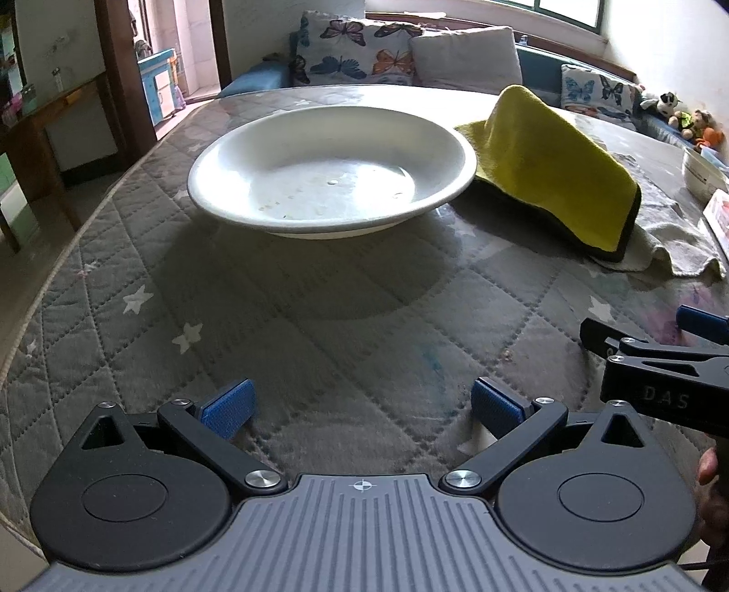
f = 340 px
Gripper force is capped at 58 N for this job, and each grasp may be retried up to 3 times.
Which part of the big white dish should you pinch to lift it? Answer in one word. Rim
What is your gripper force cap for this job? 58 N
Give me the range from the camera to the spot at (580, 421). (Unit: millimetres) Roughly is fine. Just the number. 81
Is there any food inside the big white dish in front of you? No, it's empty.
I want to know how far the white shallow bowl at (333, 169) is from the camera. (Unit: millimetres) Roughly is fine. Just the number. 293
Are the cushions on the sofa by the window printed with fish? No, the patterned cushions there have butterflies on them.
